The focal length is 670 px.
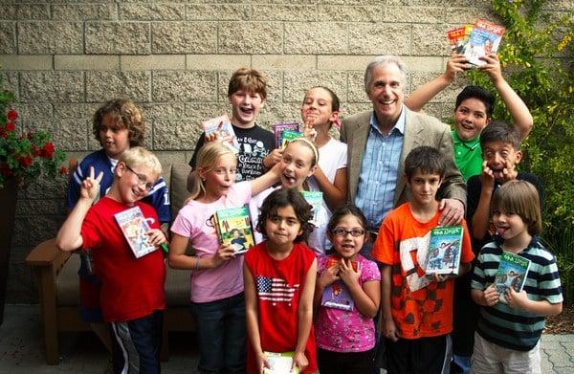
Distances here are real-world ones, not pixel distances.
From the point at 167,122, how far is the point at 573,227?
361 cm

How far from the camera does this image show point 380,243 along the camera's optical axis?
11.7ft

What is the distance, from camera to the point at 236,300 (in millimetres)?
3672

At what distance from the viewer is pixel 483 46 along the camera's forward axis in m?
3.90

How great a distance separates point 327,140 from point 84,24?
269cm

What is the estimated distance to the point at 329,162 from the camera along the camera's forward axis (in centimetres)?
400

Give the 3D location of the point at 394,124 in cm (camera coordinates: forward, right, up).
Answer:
(383, 61, 35)

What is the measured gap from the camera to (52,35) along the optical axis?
5.66 metres

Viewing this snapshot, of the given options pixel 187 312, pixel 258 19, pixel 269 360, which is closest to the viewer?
pixel 269 360

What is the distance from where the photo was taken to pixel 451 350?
3662mm

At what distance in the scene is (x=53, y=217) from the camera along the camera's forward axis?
587 cm

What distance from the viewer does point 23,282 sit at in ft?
19.4

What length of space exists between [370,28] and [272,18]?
862mm

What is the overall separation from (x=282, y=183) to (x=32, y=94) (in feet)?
9.89

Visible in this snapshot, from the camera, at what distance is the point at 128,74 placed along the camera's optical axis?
5723 millimetres

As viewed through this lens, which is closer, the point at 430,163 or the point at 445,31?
the point at 430,163

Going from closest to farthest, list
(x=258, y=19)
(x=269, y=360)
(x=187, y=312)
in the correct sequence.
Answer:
1. (x=269, y=360)
2. (x=187, y=312)
3. (x=258, y=19)

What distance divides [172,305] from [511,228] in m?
2.39

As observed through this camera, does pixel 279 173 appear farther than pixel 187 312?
No

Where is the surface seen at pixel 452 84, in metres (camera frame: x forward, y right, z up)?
(6.01, 1.48, 0.91)

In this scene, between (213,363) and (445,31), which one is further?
(445,31)

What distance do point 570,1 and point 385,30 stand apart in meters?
1.70

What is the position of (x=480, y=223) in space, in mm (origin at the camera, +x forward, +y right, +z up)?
(3688, 1063, -199)
